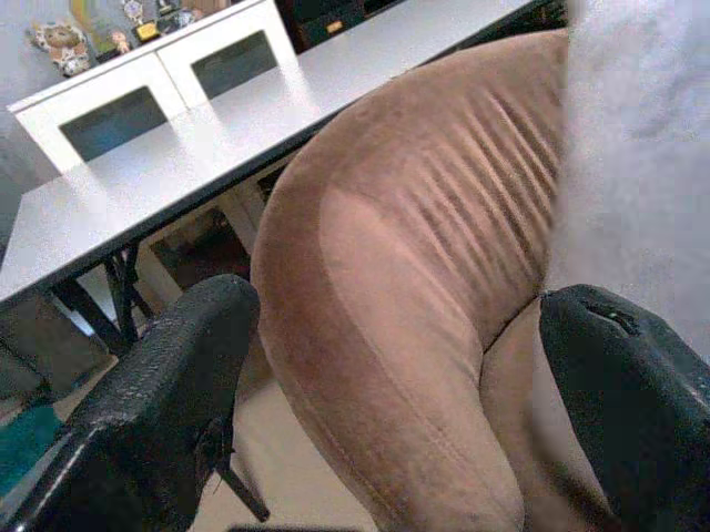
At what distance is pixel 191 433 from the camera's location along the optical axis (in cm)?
6.9

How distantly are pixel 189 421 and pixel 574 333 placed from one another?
0.071m

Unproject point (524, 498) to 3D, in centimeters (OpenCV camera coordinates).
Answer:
(17.4, 24.9, 48.2)

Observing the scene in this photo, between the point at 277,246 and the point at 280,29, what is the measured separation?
0.999m

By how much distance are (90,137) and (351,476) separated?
1.074m

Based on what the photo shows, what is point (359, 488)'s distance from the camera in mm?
384

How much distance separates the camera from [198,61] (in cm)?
116.2

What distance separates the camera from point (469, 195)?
0.614 metres

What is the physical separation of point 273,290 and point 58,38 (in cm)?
126.6

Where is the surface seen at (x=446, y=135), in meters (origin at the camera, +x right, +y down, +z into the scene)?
(0.116, -0.176, 0.619)

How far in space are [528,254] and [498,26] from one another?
17.87 inches

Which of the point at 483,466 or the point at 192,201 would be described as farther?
the point at 192,201

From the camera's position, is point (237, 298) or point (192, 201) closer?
point (237, 298)

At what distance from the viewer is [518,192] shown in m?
0.647

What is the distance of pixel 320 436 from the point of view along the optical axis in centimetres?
39.0

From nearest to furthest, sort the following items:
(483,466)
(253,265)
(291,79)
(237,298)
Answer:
1. (237,298)
2. (483,466)
3. (253,265)
4. (291,79)

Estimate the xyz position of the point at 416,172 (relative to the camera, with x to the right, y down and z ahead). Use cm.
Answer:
(7.1, -11.9, 58.4)

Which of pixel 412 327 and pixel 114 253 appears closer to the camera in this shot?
pixel 412 327

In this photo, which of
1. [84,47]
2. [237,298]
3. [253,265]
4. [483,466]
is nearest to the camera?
[237,298]

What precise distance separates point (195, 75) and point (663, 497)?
131.0 cm

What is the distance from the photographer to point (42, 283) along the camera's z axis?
57.7 cm

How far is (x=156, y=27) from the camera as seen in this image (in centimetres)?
135.4

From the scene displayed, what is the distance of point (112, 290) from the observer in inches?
33.12
